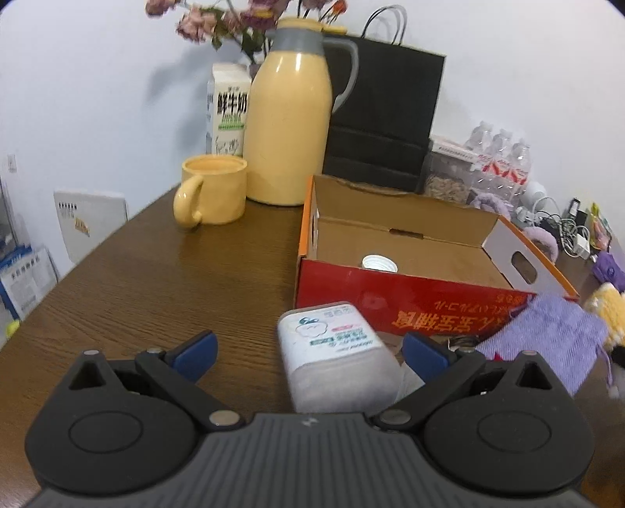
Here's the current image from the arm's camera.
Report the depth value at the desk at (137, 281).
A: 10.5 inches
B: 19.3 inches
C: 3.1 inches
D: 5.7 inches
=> A
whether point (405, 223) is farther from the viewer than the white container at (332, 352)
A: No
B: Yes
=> B
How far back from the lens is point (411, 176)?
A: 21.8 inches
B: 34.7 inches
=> A
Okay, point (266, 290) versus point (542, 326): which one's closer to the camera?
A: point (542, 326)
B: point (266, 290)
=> A
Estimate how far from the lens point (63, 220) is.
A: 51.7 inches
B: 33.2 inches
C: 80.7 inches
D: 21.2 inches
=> B
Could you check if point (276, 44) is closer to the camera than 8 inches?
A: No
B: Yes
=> A
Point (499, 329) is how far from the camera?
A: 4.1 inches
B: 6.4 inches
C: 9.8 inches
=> C
